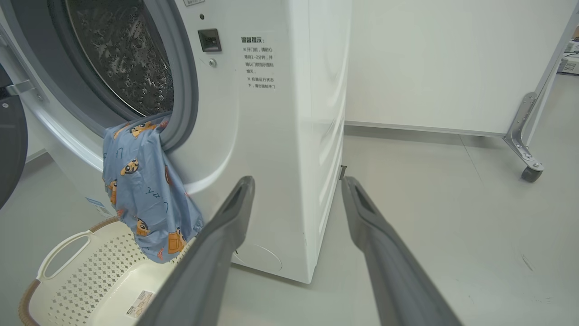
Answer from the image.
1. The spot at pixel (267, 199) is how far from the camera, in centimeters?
32.9 centimeters
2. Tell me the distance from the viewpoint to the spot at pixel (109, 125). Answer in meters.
0.392 meters
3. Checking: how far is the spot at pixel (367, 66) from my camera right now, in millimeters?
791 millimeters
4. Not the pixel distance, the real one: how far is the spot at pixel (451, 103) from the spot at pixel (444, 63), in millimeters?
143 millimeters
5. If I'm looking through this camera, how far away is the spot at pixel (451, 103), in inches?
30.4 inches
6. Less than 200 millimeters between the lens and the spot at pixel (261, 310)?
no
